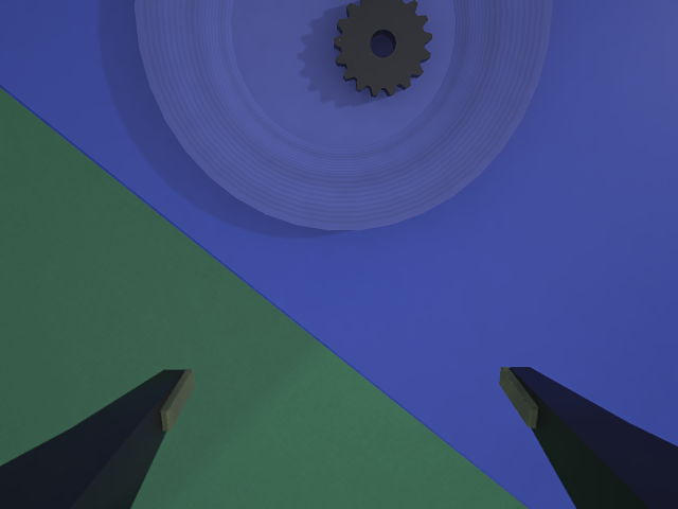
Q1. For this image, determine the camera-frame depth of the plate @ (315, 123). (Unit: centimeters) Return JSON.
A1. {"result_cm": 22.7}

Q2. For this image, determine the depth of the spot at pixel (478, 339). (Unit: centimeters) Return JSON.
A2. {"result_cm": 26.5}

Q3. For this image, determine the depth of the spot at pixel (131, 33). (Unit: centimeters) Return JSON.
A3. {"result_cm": 21.9}

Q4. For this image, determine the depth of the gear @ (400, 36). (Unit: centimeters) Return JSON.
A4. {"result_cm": 20.6}

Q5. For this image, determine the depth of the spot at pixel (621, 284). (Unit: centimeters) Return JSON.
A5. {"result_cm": 25.6}

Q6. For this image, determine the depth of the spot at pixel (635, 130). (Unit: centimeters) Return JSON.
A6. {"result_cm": 23.4}

